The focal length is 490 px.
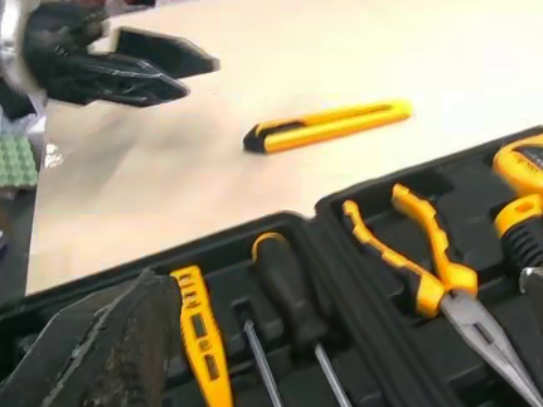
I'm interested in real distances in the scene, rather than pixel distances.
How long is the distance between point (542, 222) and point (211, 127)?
0.947 feet

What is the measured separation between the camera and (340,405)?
0.211 meters

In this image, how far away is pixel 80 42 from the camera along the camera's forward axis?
0.350 meters

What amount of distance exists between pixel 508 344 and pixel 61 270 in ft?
0.909

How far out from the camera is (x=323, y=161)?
38.6 cm

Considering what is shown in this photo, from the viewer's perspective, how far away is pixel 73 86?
34.6 cm

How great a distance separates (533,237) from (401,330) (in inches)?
3.67

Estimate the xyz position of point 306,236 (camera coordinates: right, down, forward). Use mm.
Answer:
(21, 19, 287)

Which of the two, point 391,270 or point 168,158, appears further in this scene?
point 168,158

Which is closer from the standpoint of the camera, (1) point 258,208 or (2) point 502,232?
(2) point 502,232

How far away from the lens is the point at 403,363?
0.214 meters

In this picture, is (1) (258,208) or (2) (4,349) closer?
(2) (4,349)

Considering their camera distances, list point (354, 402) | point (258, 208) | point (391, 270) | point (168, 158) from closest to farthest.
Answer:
1. point (354, 402)
2. point (391, 270)
3. point (258, 208)
4. point (168, 158)

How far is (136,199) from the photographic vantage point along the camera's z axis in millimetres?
386

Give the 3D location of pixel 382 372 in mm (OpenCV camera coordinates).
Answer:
(49, 75, 214)

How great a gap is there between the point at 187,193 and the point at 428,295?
20.7 cm

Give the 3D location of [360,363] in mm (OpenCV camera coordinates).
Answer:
(41, 74, 223)

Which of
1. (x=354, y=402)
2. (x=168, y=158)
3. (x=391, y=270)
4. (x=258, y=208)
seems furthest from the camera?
(x=168, y=158)

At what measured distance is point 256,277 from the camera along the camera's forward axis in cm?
28.0

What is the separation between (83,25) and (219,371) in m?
0.245

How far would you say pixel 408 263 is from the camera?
10.10 inches

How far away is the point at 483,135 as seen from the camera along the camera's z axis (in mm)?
374

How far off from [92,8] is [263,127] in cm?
14.8
